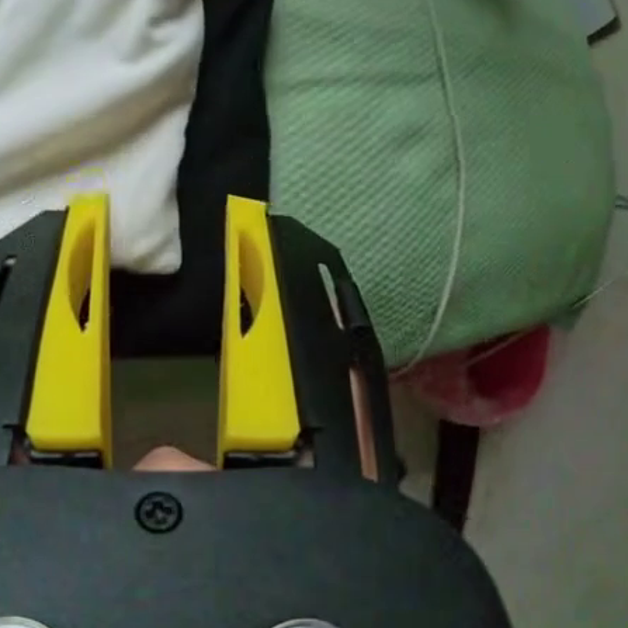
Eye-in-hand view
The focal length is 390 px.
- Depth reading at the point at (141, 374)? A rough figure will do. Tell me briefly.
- Measured from the camera, the point at (141, 374) is 20cm away.
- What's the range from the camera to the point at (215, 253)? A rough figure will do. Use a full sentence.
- In this image, the depth of the point at (215, 253) is roughly 18cm.
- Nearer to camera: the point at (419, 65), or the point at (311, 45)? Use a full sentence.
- From the camera's viewpoint, the closer of the point at (419, 65) and the point at (311, 45) is the point at (311, 45).
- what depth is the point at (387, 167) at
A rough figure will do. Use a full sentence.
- The photo places the point at (387, 167) at a depth of 24cm.
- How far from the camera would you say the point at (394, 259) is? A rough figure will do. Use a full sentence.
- In camera coordinates, the point at (394, 259) has a depth of 25cm.
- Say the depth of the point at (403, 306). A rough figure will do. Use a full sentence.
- The photo places the point at (403, 306) at a depth of 27cm.
